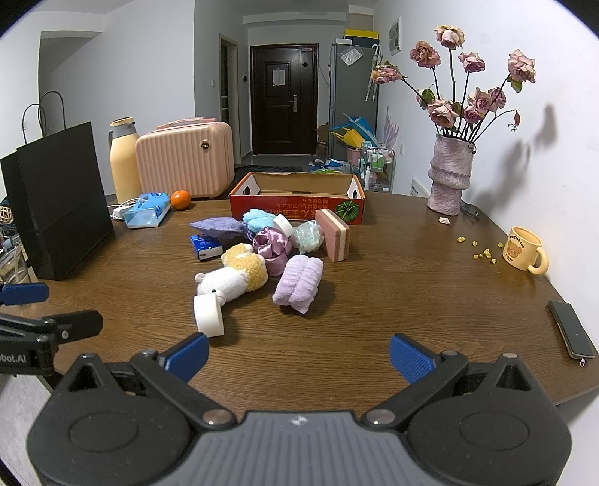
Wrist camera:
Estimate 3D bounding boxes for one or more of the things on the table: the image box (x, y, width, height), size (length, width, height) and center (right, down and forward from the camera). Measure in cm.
1. white tape roll: [194, 292, 30, 46], [4.1, 3.5, 6.0], [-12.2, 10.5, 35.9] cm

